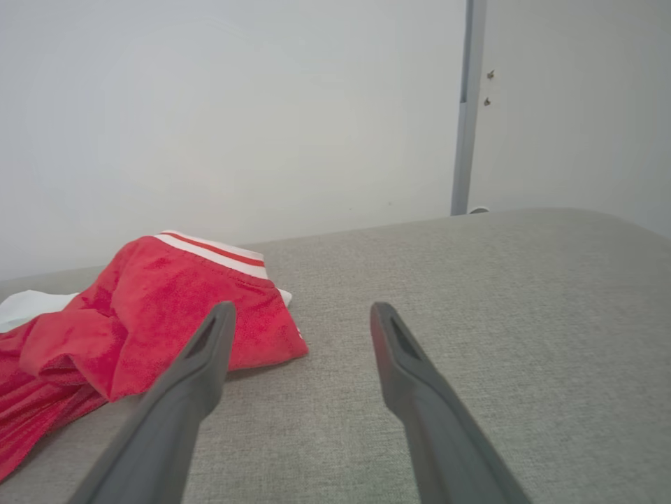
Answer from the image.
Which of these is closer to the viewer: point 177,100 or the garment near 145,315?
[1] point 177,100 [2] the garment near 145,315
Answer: [2]
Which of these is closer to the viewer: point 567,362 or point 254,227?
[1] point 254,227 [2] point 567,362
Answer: [2]
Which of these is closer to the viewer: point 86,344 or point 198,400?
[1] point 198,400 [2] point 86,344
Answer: [1]
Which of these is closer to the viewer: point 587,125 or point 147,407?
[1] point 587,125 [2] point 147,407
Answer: [2]
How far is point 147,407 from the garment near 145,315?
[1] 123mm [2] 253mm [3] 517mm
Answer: [1]
